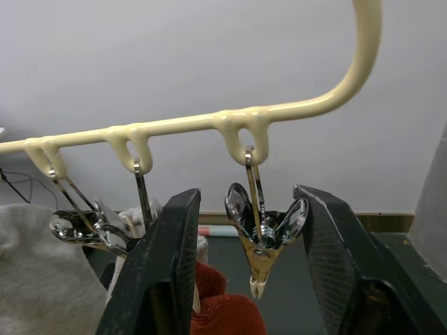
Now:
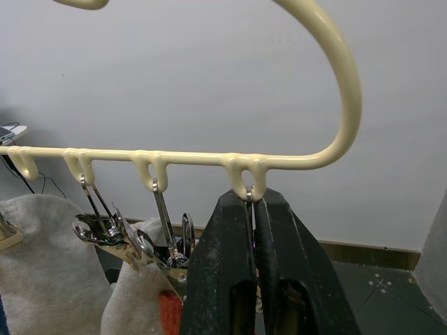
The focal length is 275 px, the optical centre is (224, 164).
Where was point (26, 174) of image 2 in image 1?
moved
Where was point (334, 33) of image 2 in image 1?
out of view
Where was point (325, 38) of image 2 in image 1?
out of view
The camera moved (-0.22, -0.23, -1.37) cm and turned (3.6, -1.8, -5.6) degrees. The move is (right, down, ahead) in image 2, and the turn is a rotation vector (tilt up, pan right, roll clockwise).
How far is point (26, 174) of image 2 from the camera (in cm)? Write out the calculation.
Same point in image 1: it moved, so can't triangulate
Depth ~ 12.6 cm
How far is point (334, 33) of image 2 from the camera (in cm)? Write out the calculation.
Same point in image 1: out of view, so can't triangulate
Depth ~ 6.4 cm
